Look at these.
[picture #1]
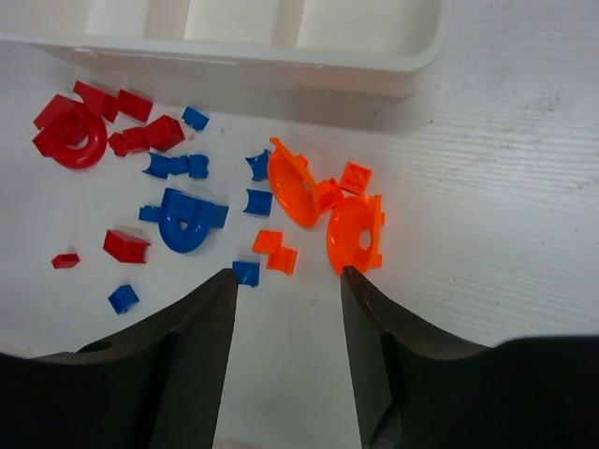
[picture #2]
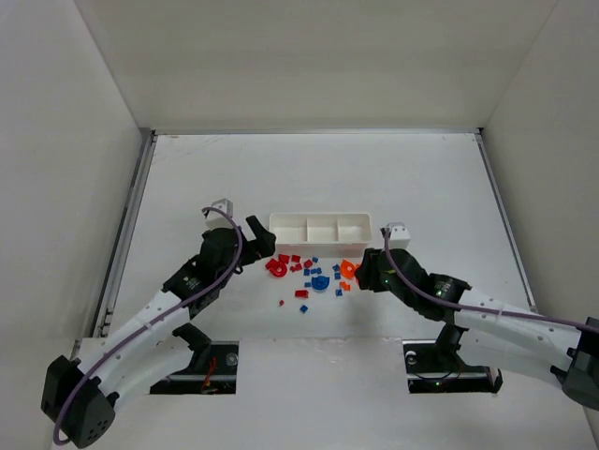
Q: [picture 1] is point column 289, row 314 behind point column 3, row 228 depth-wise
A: No
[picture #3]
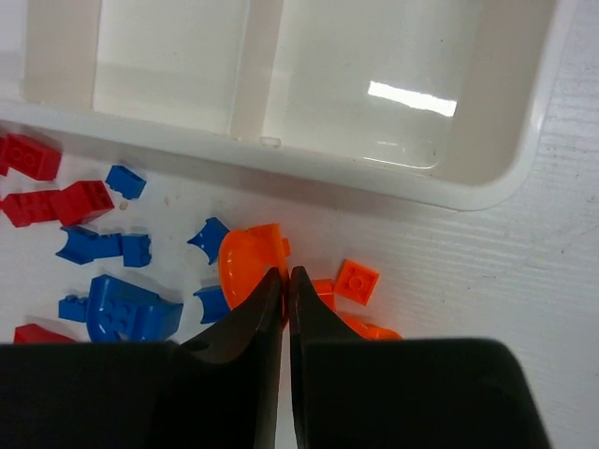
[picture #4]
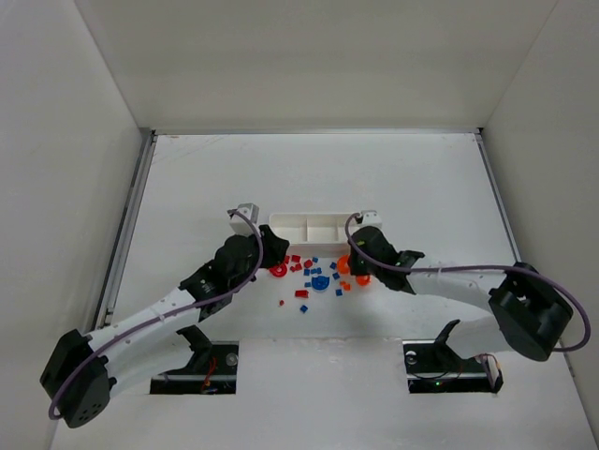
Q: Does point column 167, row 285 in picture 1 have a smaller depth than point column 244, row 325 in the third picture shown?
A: No
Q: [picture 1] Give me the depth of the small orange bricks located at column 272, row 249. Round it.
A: About 0.24 m
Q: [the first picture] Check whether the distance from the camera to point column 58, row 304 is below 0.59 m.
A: Yes
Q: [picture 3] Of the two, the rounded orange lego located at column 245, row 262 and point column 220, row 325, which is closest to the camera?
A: Point column 220, row 325
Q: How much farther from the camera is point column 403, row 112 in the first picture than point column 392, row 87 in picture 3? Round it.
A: 0.07 m
